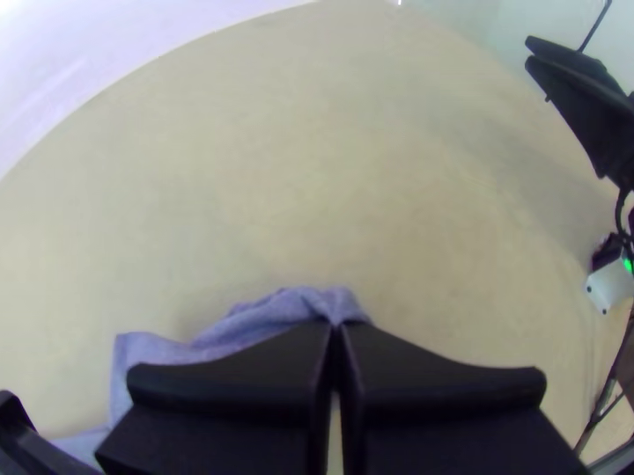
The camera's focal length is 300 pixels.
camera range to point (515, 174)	0.305m
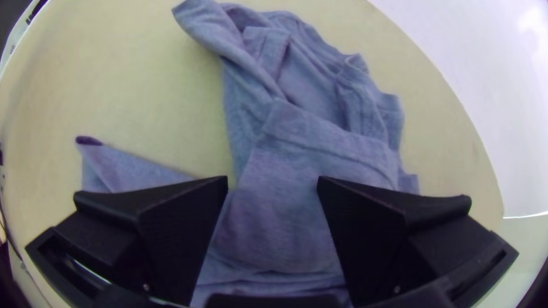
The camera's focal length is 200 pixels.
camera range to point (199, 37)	0.122m
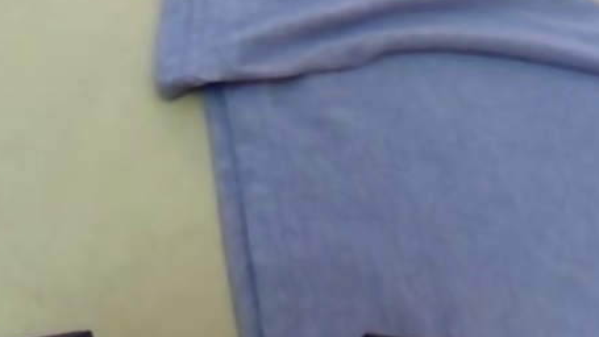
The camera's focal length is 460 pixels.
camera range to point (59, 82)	0.187m
